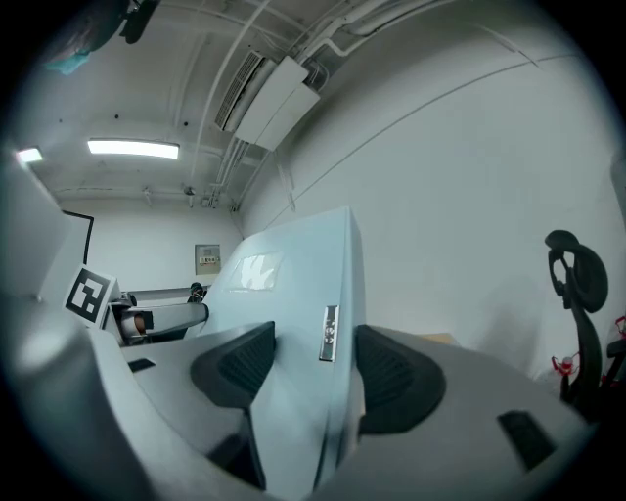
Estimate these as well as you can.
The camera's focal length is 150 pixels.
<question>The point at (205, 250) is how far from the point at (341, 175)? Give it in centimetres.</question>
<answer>245 cm.</answer>
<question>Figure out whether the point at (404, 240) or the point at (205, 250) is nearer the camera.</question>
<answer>The point at (404, 240).</answer>
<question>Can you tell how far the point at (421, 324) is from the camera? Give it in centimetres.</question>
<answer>71 cm.</answer>
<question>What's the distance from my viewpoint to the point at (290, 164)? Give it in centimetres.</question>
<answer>168 cm.</answer>
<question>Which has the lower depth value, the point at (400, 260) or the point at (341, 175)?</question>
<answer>The point at (400, 260).</answer>
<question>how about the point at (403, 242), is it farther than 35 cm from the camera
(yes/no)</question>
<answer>Yes.</answer>
